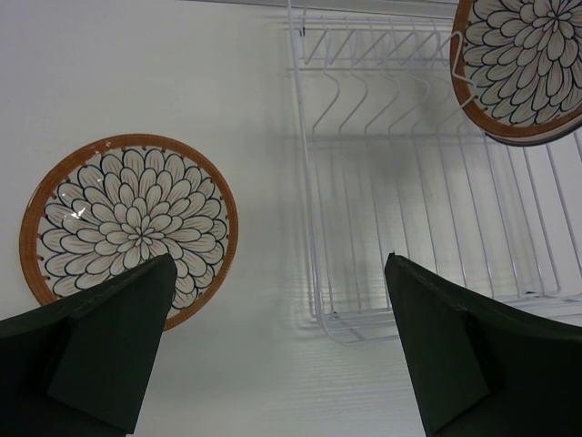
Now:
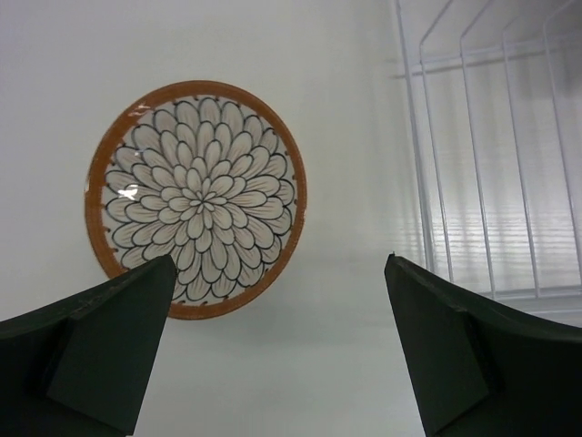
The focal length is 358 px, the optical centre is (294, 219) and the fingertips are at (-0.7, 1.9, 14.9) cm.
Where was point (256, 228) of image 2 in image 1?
[190, 259]
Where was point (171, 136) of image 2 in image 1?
[115, 177]
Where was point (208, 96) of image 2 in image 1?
[156, 147]
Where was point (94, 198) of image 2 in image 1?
[30, 227]
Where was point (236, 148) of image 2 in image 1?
[176, 192]
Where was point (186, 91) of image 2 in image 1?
[136, 141]
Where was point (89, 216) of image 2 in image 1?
[23, 244]
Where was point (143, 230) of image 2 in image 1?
[77, 261]
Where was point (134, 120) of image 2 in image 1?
[82, 160]
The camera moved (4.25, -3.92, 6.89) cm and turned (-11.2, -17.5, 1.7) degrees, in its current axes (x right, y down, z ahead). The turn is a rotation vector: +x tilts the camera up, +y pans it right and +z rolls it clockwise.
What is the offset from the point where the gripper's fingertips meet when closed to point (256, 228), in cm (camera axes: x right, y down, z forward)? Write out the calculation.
Match in image 1: (190, 259)
Lens distortion: small
Corrected for the turn = (190, 259) rotated by (11.2, 17.5, -1.7) degrees = (303, 189)
Shift in x = 303 - 256 = 47 px
Pixels from centre = 303 - 294 = 9 px
Depth = (focal length * move right - pixels from centre * move ahead) / shift = (358 * 4.25 - 9 * 6.89) / 47 = (1521.5 - 62.01) / 47 = 1459.49 / 47 = 31.1 cm
Right of the camera = (x - centre x) * depth / focal length = (256 - 294) * 31.1 / 358 = -3.3 cm
Down from the camera = (y - centre y) * depth / focal length = (228 - 219) * 31.1 / 358 = 0.8 cm
From the fingertips = (right, down, depth) - fingertips = (-3.3, 0.8, 31.1) - (-0.7, 1.9, 14.9) = (-2.6, -1.1, 16.2) cm
Would closing now pinch that exact spot? no
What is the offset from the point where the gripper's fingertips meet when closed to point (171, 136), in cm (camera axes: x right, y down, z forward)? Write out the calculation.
Match in image 1: (115, 177)
Lens distortion: small
Corrected for the turn = (115, 177) rotated by (11.2, 17.5, -1.7) degrees = (231, 114)
Shift in x = 231 - 171 = 60 px
Pixels from centre = 231 - 294 = -63 px
Depth = (focal length * move right - pixels from centre * move ahead) / shift = (358 * 4.25 - (-63) * 6.89) / 60 = (1521.5 - (-434.07)) / 60 = 1955.57 / 60 = 32.6 cm
Right of the camera = (x - centre x) * depth / focal length = (171 - 294) * 32.6 / 358 = -11.2 cm
Down from the camera = (y - centre y) * depth / focal length = (136 - 219) * 32.6 / 358 = -7.6 cm
From the fingertips = (right, down, depth) - fingertips = (-11.2, -7.6, 32.6) - (-0.7, 1.9, 14.9) = (-10.5, -9.5, 17.7) cm
Would closing now pinch that exact spot? no
